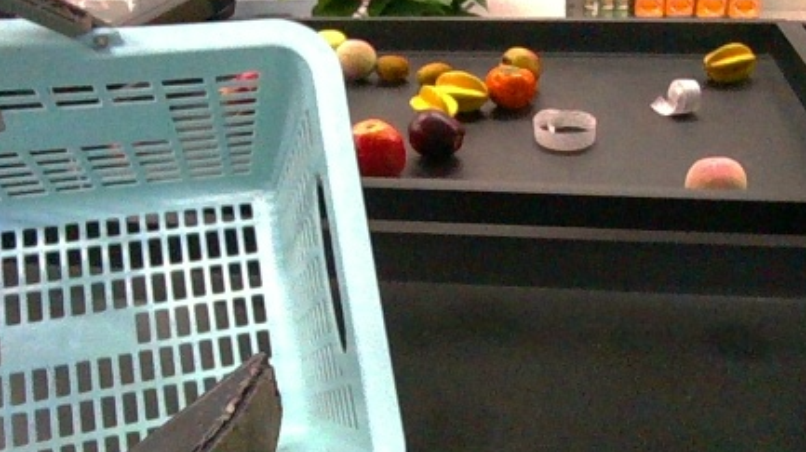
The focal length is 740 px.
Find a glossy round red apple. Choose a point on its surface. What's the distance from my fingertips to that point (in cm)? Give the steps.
Where the fingertips would meet: pixel (561, 372), depth ~ 10.0 cm
Glossy round red apple: pixel (434, 132), depth ~ 108.7 cm
Forward = object depth - fingertip depth = 108.7 - 10.0 = 98.7 cm
Right of the fingertips ~ -10.8 cm
Down from the fingertips ~ -12.9 cm
Distance = sqrt(forward**2 + right**2 + down**2) = sqrt(98.7**2 + (-10.8)**2 + (-12.9)**2) = 100.1 cm
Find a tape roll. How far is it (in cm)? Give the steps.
Location: (563, 131)
Edges: (535, 131), (594, 131)
Apparent span = 594 - 535 = 59 px
True span ~ 9.2 cm
Distance = focal length * true span / apparent span = 740 * 9.2 / 59 = 115.4 cm
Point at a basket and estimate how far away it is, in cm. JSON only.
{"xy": [112, 252], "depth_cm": 53.1}
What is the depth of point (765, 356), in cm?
72.6
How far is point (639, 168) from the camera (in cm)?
106.3
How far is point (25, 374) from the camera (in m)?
0.488
